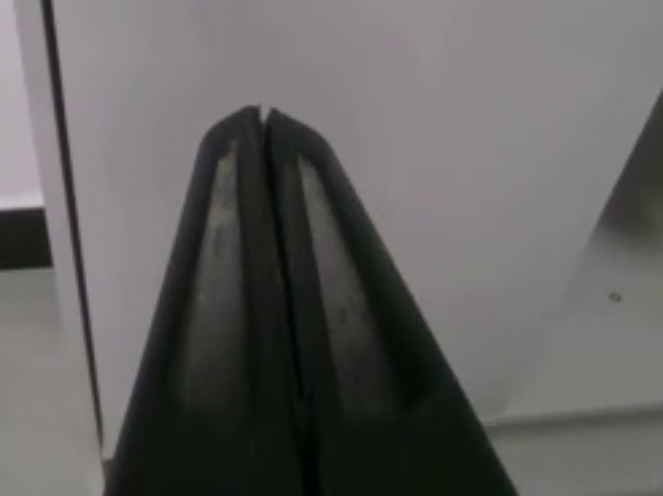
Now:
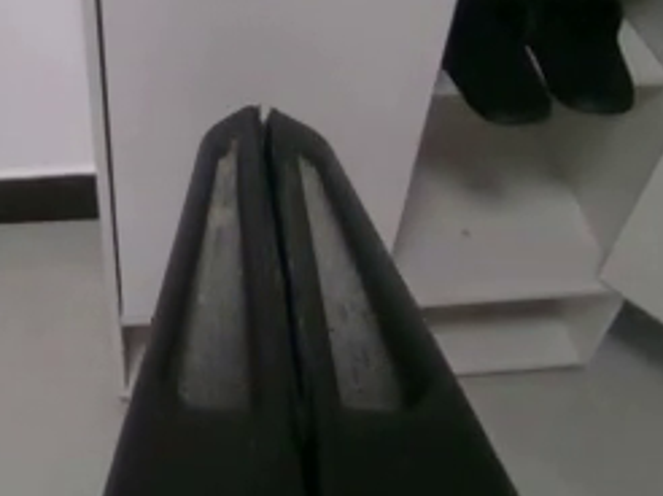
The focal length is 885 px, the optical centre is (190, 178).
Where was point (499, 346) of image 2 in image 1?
[658, 462]
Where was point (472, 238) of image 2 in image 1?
[626, 308]
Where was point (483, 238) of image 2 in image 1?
[642, 308]
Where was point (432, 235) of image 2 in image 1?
[565, 304]
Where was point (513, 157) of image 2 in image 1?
out of view
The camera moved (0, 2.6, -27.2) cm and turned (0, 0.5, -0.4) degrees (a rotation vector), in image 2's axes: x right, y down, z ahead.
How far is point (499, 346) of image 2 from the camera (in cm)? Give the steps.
Match in image 1: (658, 462)
Lens distortion: small
With the camera's turn undone = (658, 462) rotated by (0, -0.5, 0.4) degrees = (646, 464)
Parallax in x = 646 - 499 = 147 px
Pixels from centre = 646 - 190 = 456 px
Depth = (focal length * move right - pixels from centre * move ahead) / parallax = (885 * 0 - 456 * (-27.2)) / 147 = (0 - (-12403.2)) / 147 = 12403.2 / 147 = 84.4 cm
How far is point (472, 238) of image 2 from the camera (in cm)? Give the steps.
Match in image 1: (626, 308)
Lens distortion: small
With the camera's turn undone = (626, 308) rotated by (0, -0.5, 0.4) degrees = (616, 310)
Parallax in x = 616 - 472 = 144 px
Pixels from centre = 616 - 190 = 426 px
Depth = (focal length * move right - pixels from centre * move ahead) / parallax = (885 * 0 - 426 * (-27.2)) / 144 = (0 - (-11587.2)) / 144 = 11587.2 / 144 = 80.5 cm
